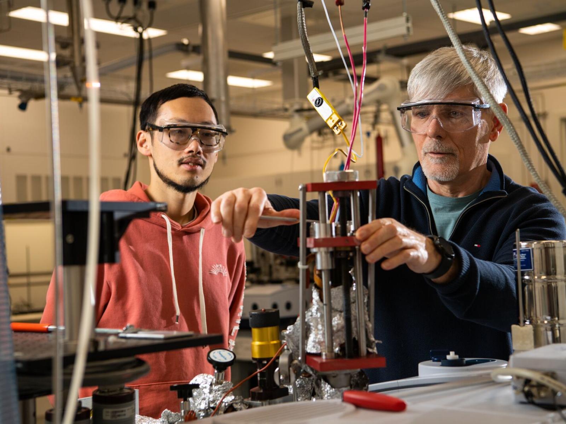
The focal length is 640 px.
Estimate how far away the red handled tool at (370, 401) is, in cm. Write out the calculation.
Edges: (342, 396), (406, 406)
True span across the view ≈ 8.1 cm
Apparent span = √((406 − 342)² + (406 − 396)²) = 65 px
Depth = focal length × true span ÷ apparent span = 640 × 8.1 ÷ 65 = 79.8 cm
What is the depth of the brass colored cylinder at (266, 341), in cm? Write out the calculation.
Edges: (266, 327), (266, 358)
True span across the view ≈ 4.9 cm
Apparent span = 358 − 327 = 31 px
Depth = focal length × true span ÷ apparent span = 640 × 4.9 ÷ 31 = 101.2 cm
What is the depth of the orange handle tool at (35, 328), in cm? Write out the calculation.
Edges: (10, 326), (55, 329)
True span across the view ≈ 7.0 cm
Apparent span = √((55 − 10)² + (329 − 326)²) = 45 px
Depth = focal length × true span ÷ apparent span = 640 × 7.0 ÷ 45 = 99.6 cm
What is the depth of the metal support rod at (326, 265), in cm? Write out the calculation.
Edges: (323, 192), (326, 358)
True span across the view ≈ 22.7 cm
Apparent span = √((326 − 323)² + (358 − 192)²) = 166 px
Depth = focal length × true span ÷ apparent span = 640 × 22.7 ÷ 166 = 87.5 cm
